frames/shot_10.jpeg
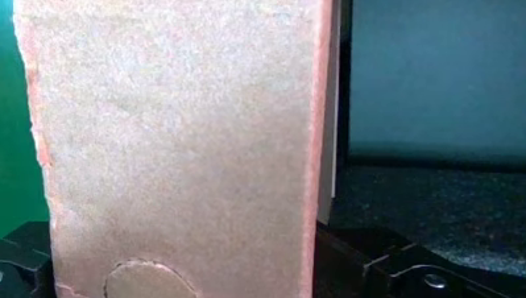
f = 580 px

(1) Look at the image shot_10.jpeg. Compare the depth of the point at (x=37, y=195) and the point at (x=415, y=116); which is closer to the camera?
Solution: point at (x=415, y=116)
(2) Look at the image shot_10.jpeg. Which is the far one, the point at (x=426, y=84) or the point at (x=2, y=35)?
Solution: point at (x=2, y=35)
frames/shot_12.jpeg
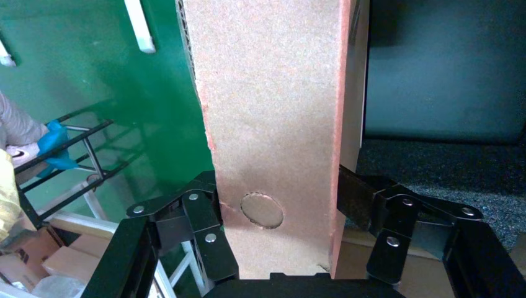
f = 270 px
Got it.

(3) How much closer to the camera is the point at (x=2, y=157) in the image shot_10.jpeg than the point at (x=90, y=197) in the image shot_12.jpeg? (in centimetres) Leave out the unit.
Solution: 45.3
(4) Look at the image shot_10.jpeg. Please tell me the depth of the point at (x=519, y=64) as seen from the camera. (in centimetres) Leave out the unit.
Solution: 41.7
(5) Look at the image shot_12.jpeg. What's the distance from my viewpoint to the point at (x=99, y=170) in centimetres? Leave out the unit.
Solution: 138.3
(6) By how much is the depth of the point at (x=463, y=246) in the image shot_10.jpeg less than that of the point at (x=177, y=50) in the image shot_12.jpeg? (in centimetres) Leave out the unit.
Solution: 67.8
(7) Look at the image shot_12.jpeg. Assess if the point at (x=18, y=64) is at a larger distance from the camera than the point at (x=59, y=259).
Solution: Yes
